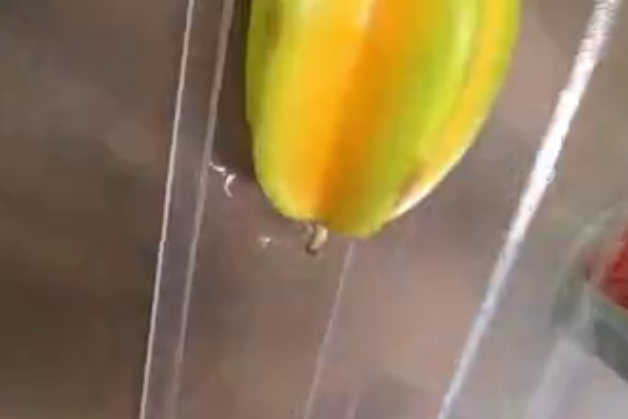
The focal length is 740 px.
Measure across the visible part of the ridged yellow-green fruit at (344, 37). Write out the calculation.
True size ≈ 6.8 cm
Edge pixels: (248, 33), (512, 45)
Size in the image = √((512 - 248)² + (45 - 33)²) = 264 px
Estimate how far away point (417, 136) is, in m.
0.177
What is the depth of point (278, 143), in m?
0.190
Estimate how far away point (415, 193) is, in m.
0.193
